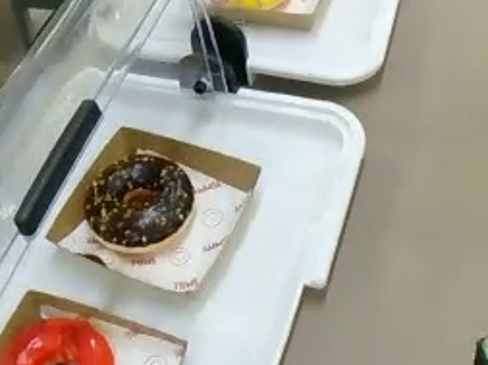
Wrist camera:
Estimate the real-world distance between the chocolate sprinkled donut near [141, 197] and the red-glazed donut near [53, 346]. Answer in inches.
5.8
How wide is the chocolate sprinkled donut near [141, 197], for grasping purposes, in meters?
0.093
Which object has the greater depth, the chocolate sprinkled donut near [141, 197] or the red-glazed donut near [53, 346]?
chocolate sprinkled donut
